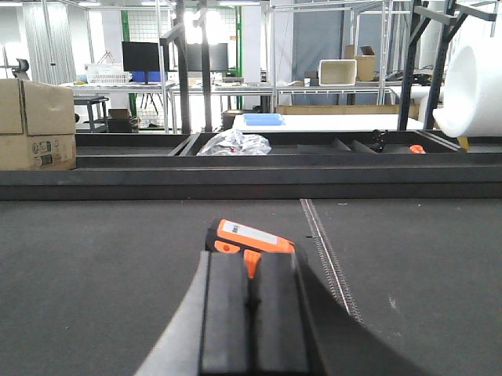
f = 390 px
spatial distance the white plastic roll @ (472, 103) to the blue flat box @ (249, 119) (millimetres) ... 1229
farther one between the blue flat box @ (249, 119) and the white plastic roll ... blue flat box
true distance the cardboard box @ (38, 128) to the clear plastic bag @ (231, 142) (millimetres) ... 829
